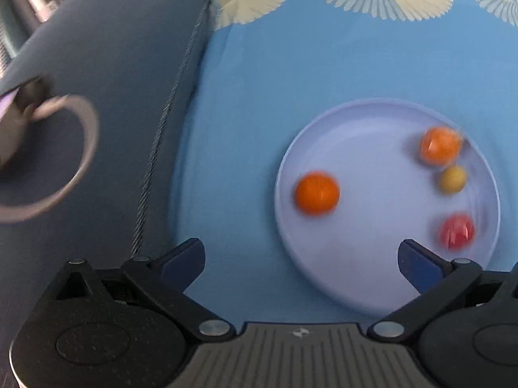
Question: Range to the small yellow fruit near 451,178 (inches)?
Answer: I'd estimate 9.5 inches.

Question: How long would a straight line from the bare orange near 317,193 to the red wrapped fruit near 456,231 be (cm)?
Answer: Estimated: 12.0 centimeters.

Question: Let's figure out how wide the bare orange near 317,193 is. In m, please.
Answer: roughly 0.037 meters

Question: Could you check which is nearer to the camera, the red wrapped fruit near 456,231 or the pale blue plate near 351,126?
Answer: The nearer one is the red wrapped fruit.

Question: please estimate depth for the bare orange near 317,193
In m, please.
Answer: 0.235 meters from the camera.

